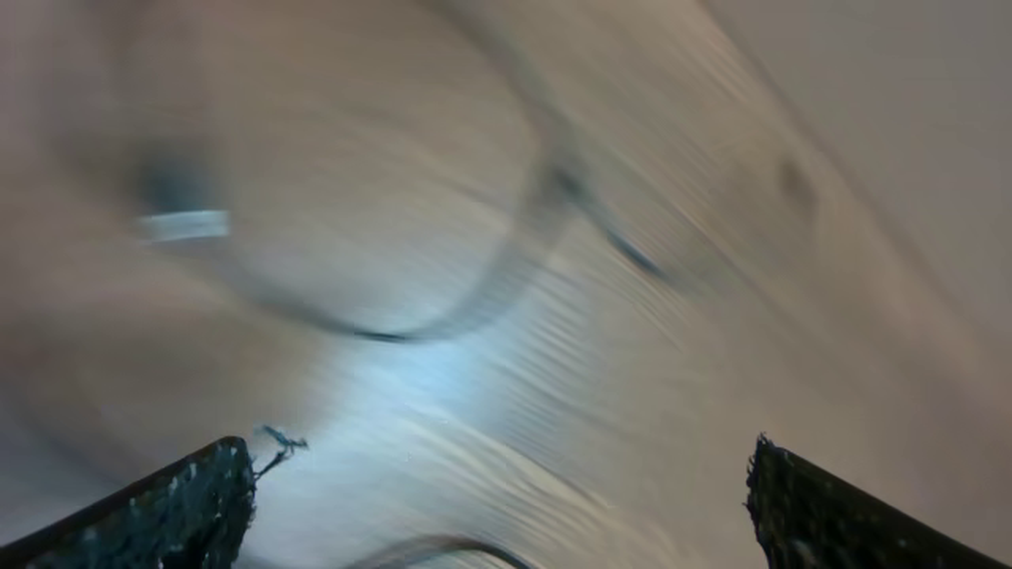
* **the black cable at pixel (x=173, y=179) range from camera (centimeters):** 24.4
